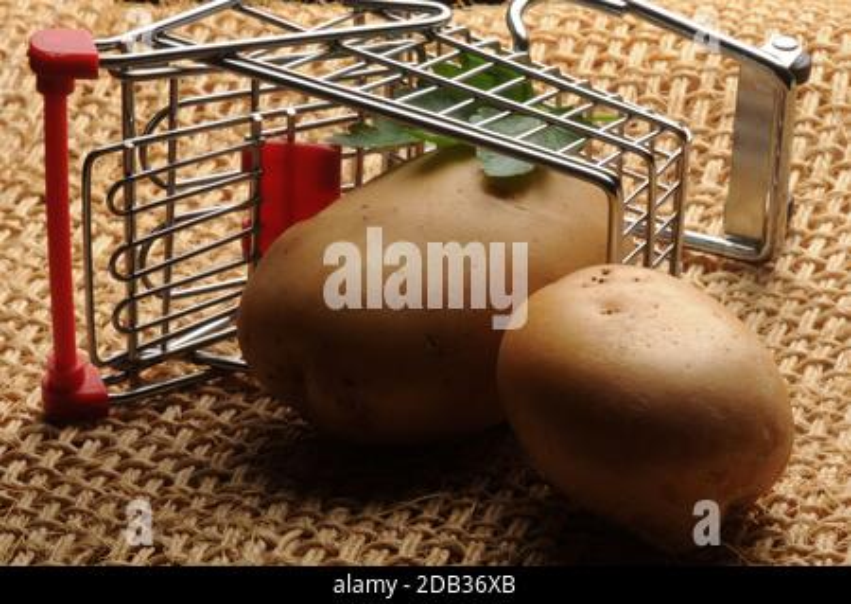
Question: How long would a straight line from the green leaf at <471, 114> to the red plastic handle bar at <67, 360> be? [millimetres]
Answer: About 103mm.

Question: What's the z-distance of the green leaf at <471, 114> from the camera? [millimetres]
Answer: About 617mm.

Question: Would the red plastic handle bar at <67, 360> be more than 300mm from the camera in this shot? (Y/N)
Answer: Y.

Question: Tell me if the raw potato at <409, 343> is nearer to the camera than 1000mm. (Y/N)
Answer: Y.

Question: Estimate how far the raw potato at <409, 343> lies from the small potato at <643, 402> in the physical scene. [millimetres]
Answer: About 56mm.

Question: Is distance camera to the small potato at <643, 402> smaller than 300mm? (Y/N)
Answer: N.

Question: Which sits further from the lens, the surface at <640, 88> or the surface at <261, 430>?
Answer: The surface at <640, 88>.

